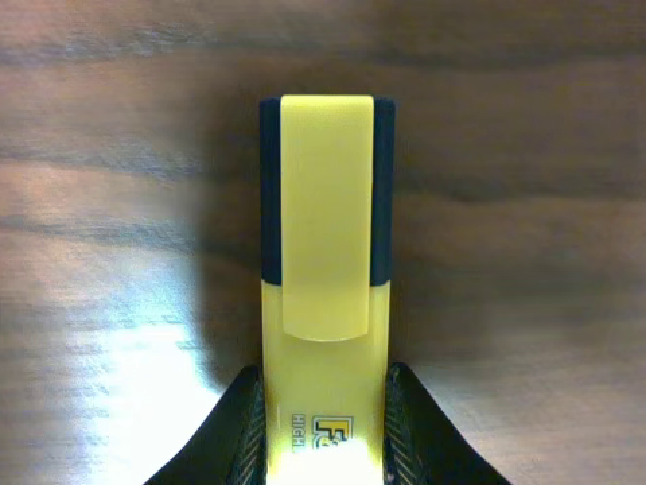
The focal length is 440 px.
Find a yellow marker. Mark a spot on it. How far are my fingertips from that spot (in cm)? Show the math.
Where the fingertips would meet: at (319, 401), depth ~ 9.5 cm
Yellow marker: at (326, 132), depth ~ 7.1 cm
Ahead = object depth - fingertip depth = 7.1 - 9.5 = -2.4 cm
Right of the fingertips ~ 0.1 cm
Down from the fingertips ~ -5.2 cm
Straight-line distance = sqrt(ahead**2 + right**2 + down**2) = sqrt((-2.4)**2 + 0.1**2 + (-5.2)**2) = 5.7 cm
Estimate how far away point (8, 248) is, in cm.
9.1
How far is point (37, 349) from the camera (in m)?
0.096
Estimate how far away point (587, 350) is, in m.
0.098
